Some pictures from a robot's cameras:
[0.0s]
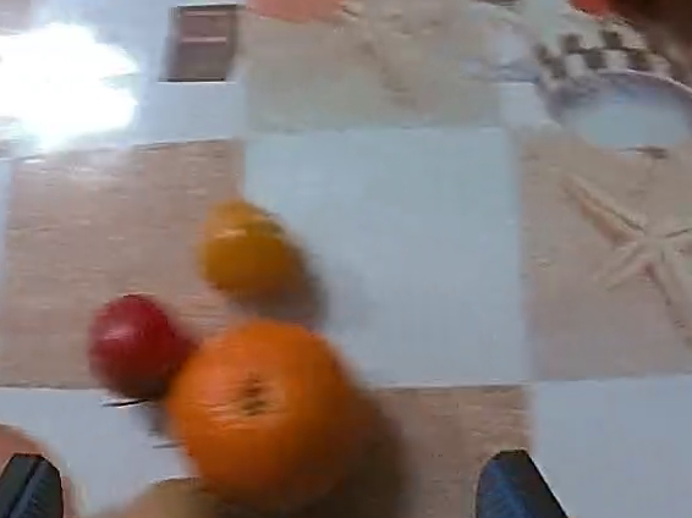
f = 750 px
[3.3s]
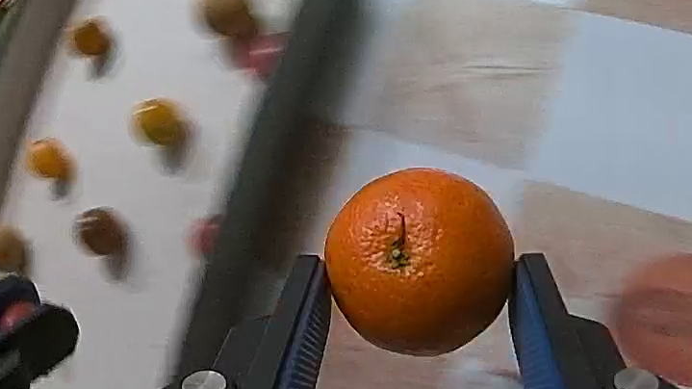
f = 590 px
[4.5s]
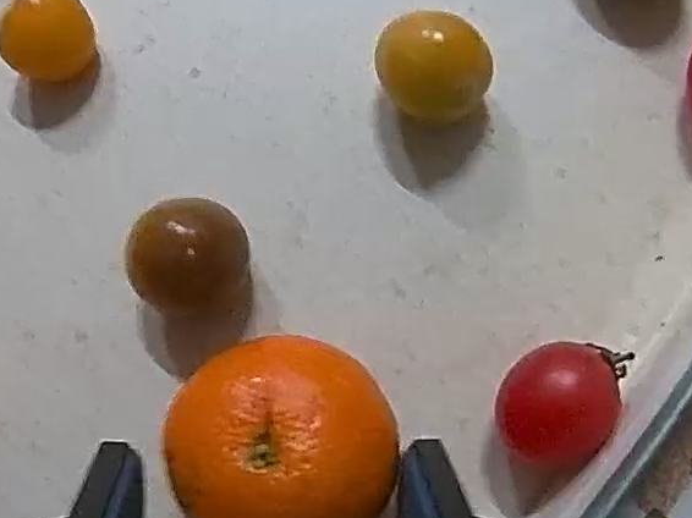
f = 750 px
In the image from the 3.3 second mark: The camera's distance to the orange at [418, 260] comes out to 105 millimetres.
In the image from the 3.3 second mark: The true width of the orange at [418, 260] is 36 millimetres.
